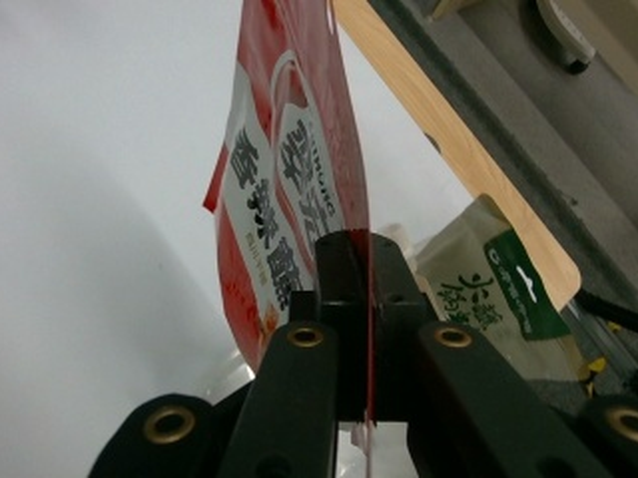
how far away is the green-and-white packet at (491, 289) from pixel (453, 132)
That's roughly 0.294 m.
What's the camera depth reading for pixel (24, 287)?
Close to 0.320 m.
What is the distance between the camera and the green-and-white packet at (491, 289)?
I'd say 0.315 m.
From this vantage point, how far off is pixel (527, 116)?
I'd estimate 1.513 m.
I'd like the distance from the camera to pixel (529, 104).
Close to 1.538 m.
